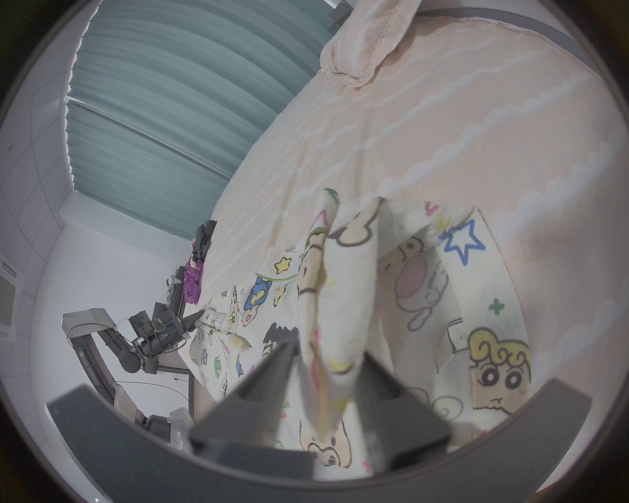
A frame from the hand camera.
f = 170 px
Query: Which has the larger distance to the camera, the spot at x=257, y=261 or the spot at x=284, y=169?
Result: the spot at x=284, y=169
Query: Which has the larger distance to the camera, the spot at x=236, y=378 or the spot at x=202, y=180?
Result: the spot at x=202, y=180
Query: Which has the larger distance to the camera, the spot at x=206, y=308 or the spot at x=244, y=353?
Result: the spot at x=206, y=308
Query: Is distance camera to the spot at x=428, y=292 smaller than 5 cm? (yes/no)
Result: no
